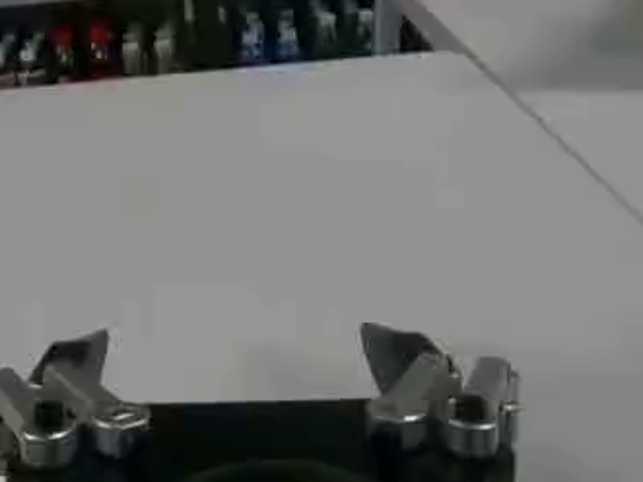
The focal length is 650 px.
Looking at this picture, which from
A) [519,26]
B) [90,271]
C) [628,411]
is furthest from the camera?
[519,26]

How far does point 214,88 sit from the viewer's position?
55.5 cm

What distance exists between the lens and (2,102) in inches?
21.22

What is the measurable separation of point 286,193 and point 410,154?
98 millimetres

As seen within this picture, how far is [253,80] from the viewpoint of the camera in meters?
0.571

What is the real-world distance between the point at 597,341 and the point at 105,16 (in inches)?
51.75

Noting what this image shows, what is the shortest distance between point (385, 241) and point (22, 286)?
0.671 ft

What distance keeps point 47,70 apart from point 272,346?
1.181m

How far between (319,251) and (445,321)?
0.267 ft

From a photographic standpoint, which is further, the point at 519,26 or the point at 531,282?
the point at 519,26

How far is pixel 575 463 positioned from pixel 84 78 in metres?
1.253

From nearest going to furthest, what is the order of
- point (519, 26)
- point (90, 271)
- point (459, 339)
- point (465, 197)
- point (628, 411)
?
point (628, 411)
point (459, 339)
point (90, 271)
point (465, 197)
point (519, 26)

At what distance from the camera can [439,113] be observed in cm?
51.1

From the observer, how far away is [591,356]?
307 mm

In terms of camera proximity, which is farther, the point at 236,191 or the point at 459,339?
the point at 236,191

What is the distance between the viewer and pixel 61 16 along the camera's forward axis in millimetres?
1366

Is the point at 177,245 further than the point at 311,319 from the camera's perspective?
Yes

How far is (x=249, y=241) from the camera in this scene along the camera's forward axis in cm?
37.3

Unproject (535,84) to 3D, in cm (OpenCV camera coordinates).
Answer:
(17.4, -13.0, 56.0)

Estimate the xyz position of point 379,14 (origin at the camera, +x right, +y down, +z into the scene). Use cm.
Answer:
(9.7, -39.0, 112.0)

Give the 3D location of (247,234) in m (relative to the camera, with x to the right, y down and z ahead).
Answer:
(-0.045, -0.004, 0.378)

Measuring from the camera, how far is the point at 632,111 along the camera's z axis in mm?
515

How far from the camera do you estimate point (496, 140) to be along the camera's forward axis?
47.7cm
